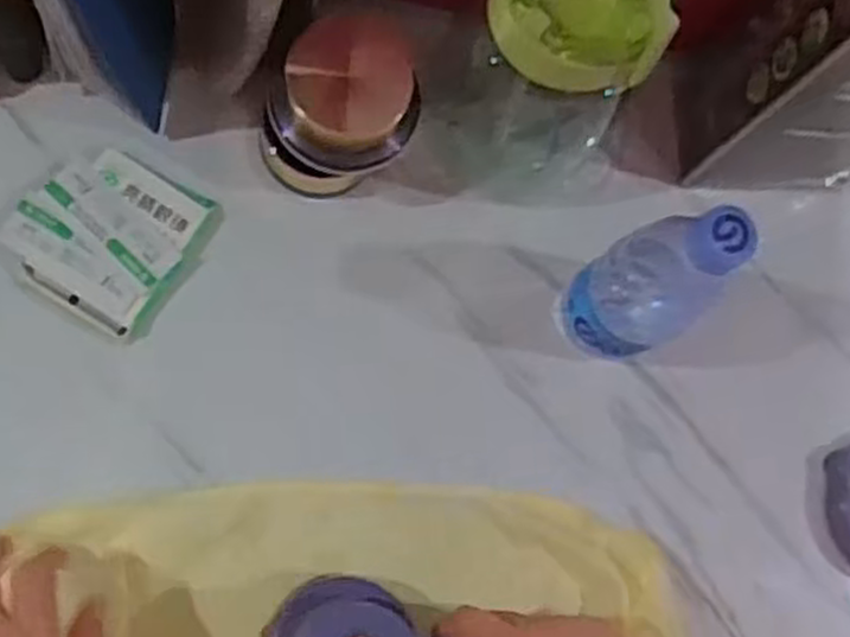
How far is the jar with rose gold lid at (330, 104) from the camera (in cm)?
54.4
